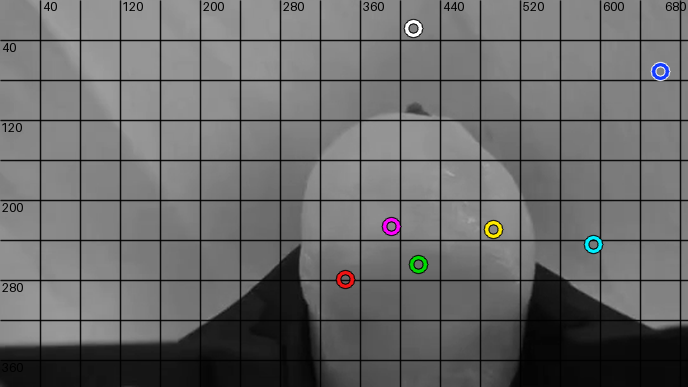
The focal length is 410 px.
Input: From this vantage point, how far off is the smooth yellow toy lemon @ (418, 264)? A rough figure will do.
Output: 66 mm
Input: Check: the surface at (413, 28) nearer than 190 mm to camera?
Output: Yes
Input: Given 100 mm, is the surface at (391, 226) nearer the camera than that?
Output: Yes
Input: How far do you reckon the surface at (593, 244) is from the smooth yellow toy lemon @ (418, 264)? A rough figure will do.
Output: 56 mm
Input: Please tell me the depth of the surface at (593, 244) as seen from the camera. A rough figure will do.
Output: 96 mm
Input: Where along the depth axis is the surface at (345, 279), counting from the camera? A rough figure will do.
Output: 68 mm
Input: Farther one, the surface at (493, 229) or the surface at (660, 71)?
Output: The surface at (660, 71)
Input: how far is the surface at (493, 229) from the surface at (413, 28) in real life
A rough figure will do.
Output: 53 mm
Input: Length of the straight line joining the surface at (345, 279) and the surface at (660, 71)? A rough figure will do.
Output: 84 mm
